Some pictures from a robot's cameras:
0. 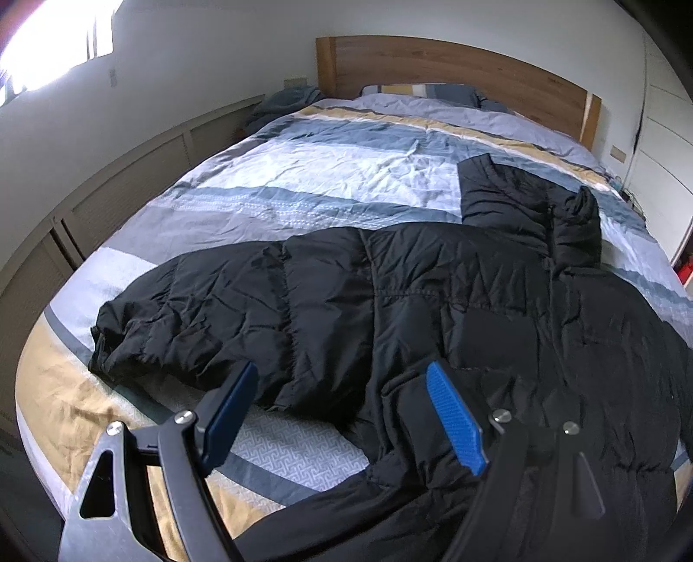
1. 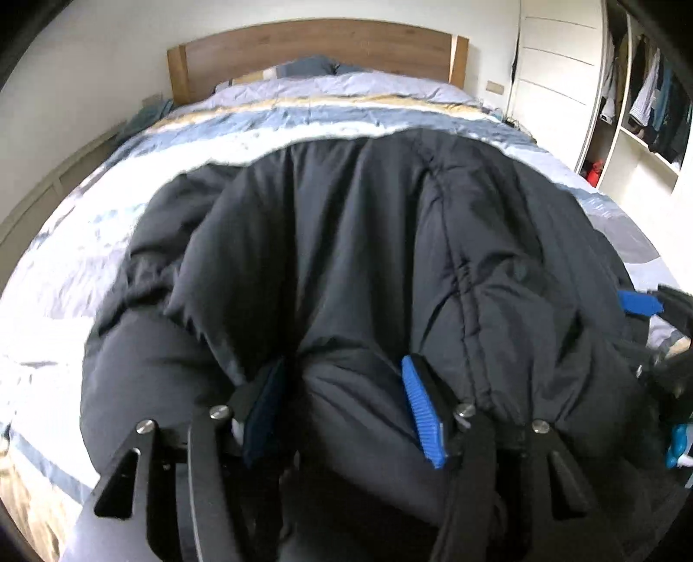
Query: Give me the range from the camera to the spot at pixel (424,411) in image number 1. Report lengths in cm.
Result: Approx. 8.2 centimeters.
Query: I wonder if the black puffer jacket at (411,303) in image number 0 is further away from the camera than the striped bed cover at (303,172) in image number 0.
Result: No.
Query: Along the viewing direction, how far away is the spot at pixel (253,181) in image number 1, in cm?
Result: Approx. 14.5 centimeters.
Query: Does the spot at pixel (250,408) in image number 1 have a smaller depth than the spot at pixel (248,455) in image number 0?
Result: Yes.
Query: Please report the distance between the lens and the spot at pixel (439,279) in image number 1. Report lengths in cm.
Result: Approx. 12.9 centimeters.
